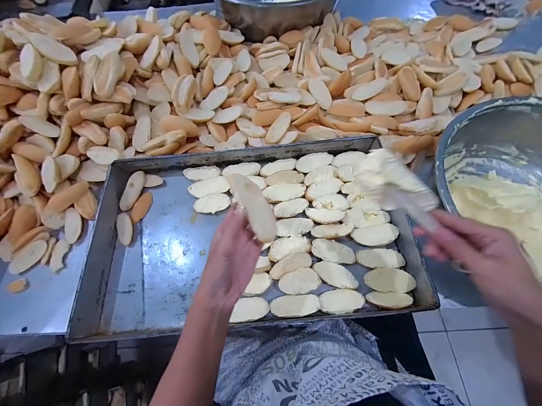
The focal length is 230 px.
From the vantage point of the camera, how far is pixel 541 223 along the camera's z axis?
46.5cm

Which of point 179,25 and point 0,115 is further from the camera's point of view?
point 179,25

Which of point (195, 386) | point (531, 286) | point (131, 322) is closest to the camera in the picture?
point (531, 286)

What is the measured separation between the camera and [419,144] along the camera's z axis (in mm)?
514

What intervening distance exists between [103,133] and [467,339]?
136.1 centimetres

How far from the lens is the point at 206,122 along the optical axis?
59.3 cm

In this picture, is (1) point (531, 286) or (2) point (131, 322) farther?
(2) point (131, 322)

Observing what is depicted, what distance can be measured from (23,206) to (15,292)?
18.4 centimetres

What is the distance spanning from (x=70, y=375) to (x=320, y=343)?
0.78m

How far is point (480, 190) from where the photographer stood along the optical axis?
0.47 metres

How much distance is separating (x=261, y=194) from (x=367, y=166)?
5.49 inches

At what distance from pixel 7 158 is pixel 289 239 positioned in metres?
0.66

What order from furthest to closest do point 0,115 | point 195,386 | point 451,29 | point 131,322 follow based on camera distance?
point 451,29 → point 0,115 → point 131,322 → point 195,386

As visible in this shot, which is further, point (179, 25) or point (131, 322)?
point (179, 25)

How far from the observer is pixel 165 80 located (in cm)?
56.3

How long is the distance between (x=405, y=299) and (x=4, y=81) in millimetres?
936

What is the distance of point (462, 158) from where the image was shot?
0.54m

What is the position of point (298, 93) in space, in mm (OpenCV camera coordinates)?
(75, -300, 630)

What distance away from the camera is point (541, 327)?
220mm

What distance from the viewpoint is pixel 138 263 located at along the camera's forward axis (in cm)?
49.3

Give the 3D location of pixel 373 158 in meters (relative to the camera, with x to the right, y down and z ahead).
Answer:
(0.114, -0.050, 0.255)

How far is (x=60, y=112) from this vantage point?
1.681 ft

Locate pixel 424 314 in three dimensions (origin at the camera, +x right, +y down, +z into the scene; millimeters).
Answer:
(659, 478, 991)
